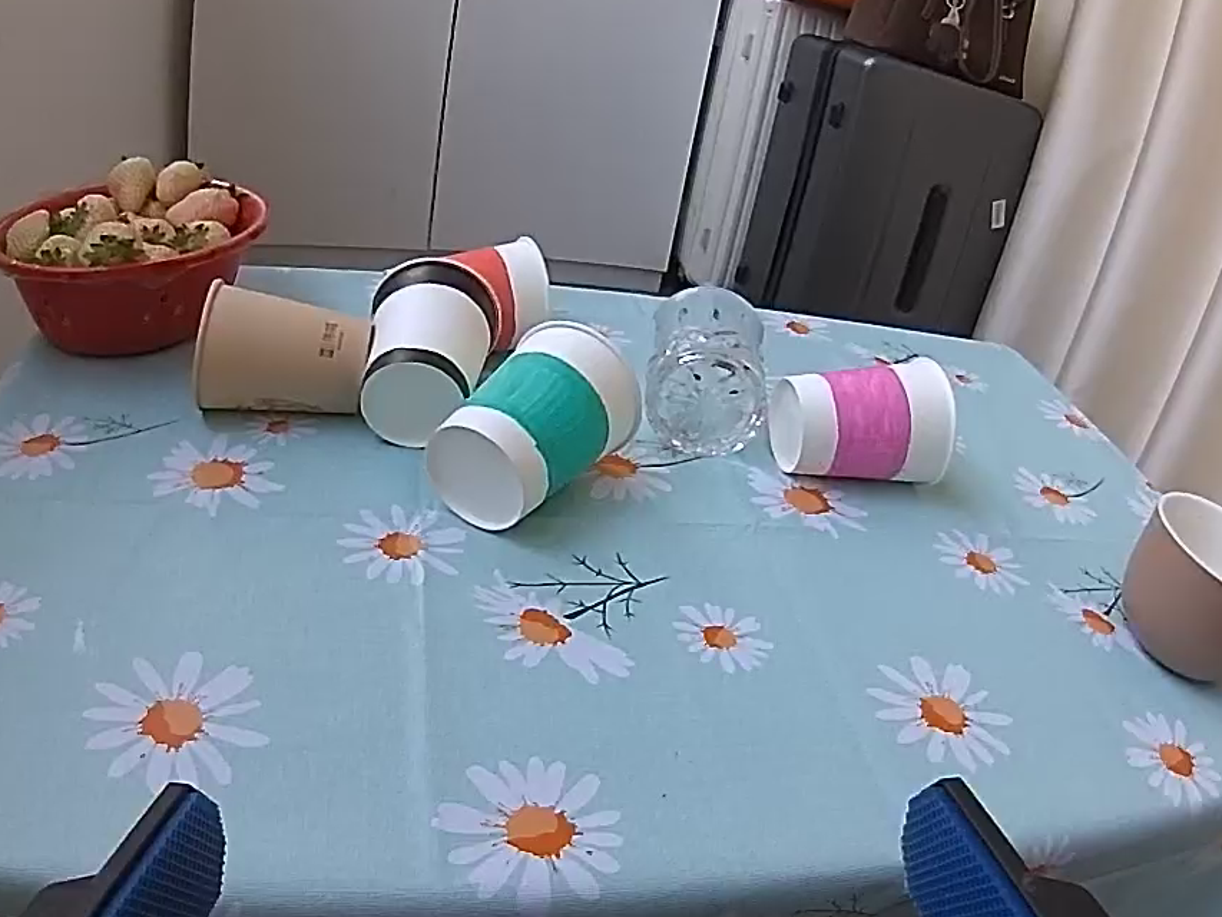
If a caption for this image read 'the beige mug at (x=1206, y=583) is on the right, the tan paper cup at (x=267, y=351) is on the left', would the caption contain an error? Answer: no
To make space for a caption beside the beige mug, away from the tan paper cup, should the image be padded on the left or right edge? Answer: right
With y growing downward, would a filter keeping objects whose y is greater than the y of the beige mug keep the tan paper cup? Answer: no
